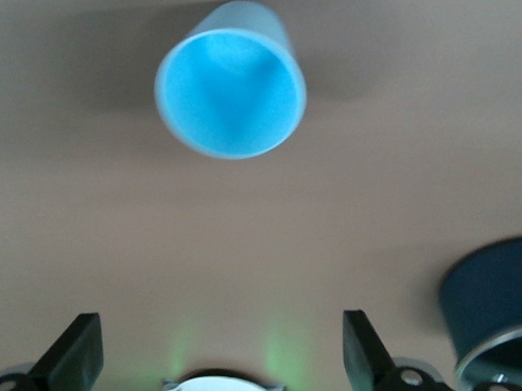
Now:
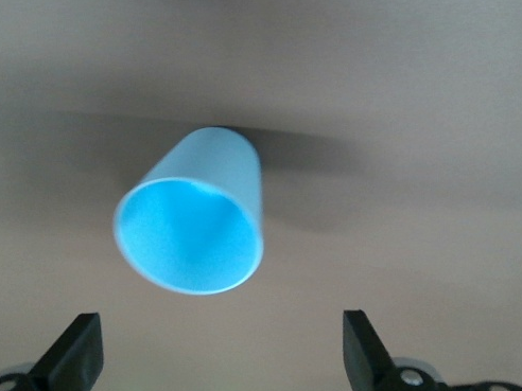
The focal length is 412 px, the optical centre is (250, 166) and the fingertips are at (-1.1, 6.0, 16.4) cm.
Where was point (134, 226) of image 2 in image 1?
[177, 88]
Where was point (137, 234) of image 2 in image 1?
[181, 97]
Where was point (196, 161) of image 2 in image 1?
[228, 19]
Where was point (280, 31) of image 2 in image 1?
out of view
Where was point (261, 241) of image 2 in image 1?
[302, 88]
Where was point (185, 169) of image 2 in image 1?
[219, 23]
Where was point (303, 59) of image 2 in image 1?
out of view
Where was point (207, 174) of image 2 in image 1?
[242, 26]
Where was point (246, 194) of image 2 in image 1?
[280, 43]
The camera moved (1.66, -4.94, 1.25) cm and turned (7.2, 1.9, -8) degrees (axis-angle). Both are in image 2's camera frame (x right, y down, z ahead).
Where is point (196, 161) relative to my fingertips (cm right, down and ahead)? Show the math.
Match in image 1: (228, 19)
Lens distortion: small
Corrected for the turn = (228, 19) rotated by (-7.2, -1.9, 8) degrees = (232, 72)
Disparity in y = 72 - 161 = -89 px
Pixels from centre = 72 - 166 = -94 px
Depth = (focal length · move down - pixels from centre · move ahead) / disparity = (412 · (-4.94) - (-94) · 1.25) / (-89) = (-2035.28 - (-117.5)) / (-89) = -1917.78 / (-89) = 21.5 cm
Right of the camera = (x - centre x) · depth / focal length = (196 - 250) · 21.5 / 412 = -2.8 cm
Down from the camera = (y - centre y) · depth / focal length = (161 - 166) · 21.5 / 412 = -0.3 cm
From the fingertips = (right, down, depth) - fingertips = (-2.8, -0.3, 21.5) - (-1.1, 6.0, 16.4) = (-1.7, -6.3, 5.1) cm
Would closing now pinch that exact spot? no
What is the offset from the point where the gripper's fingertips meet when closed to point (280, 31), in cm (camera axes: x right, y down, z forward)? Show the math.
Match in image 1: out of view, so can't triangulate
Depth ≈ 23.1 cm
Right of the camera = (x - centre x) · depth / focal length = (280 - 250) · 23.1 / 412 = 1.7 cm
Down from the camera = (y - centre y) · depth / focal length = (31 - 166) · 23.1 / 412 = -7.6 cm
From the fingertips = (right, down, depth) - fingertips = (1.7, -7.6, 23.1) - (-1.1, 6.0, 16.4) = (2.8, -13.6, 6.7) cm
Would closing now pinch that exact spot? no
